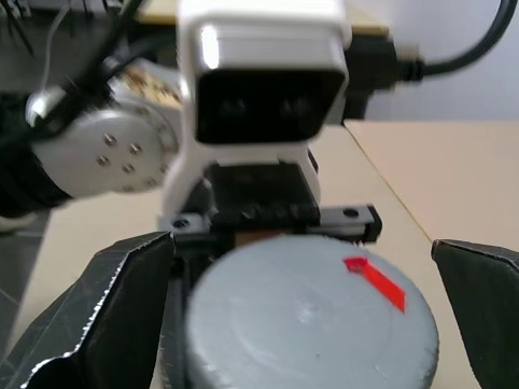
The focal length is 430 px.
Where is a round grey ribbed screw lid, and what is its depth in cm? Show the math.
Location: (296, 344)
Edge pixels: (187, 335), (437, 335)
Size in the image = 437 - 187 = 250 px
Actual size ≈ 5.0 cm
Distance = focal length · actual size / size in the image = 430 · 5.0 / 250 = 8.6 cm
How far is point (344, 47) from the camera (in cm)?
12.1
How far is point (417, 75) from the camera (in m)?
0.141
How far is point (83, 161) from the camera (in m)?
0.207
